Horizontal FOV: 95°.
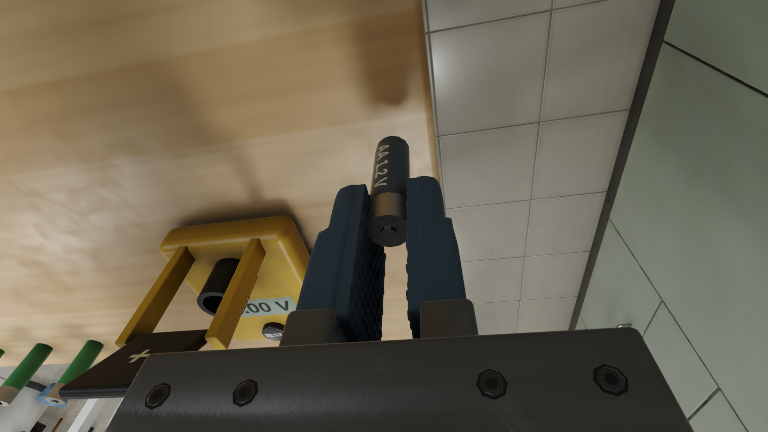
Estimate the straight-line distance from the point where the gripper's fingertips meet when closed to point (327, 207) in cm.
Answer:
7.9

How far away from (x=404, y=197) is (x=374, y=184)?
1.3 cm

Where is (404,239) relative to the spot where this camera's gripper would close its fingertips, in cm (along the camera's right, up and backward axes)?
(0.2, -0.6, 1.7)

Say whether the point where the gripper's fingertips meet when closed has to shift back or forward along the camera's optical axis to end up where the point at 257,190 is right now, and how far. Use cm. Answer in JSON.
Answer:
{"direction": "forward", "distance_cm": 6.4}

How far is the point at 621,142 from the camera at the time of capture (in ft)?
3.599

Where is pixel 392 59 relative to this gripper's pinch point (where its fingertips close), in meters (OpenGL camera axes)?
(-0.001, 0.067, -0.016)

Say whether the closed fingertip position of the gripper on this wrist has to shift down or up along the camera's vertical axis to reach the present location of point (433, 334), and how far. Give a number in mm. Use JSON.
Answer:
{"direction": "down", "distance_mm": 22}

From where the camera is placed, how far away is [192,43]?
146 millimetres

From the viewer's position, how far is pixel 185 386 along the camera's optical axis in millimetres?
67

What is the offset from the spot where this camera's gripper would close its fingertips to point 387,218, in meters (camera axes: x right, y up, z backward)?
(-0.003, 0.001, 0.023)

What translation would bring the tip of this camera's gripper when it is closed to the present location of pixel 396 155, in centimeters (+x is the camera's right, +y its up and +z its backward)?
(0.1, 2.5, -0.2)

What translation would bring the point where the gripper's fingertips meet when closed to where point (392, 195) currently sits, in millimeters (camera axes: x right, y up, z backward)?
(-1, 9, 16)

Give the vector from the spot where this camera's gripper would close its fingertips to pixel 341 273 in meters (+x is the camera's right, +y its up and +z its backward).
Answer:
(-0.015, -0.013, 0.040)

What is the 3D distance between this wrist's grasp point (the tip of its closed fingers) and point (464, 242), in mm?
1334

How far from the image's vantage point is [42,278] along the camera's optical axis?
0.259 metres

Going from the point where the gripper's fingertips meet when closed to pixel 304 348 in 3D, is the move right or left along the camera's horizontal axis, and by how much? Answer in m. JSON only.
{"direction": "left", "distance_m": 0.020}

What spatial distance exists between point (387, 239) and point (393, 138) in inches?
1.94

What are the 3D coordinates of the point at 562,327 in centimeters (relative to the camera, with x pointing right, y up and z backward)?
(89.8, -56.1, -178.6)

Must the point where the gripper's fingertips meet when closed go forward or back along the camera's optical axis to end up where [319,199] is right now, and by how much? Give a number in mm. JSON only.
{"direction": "forward", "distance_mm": 67}
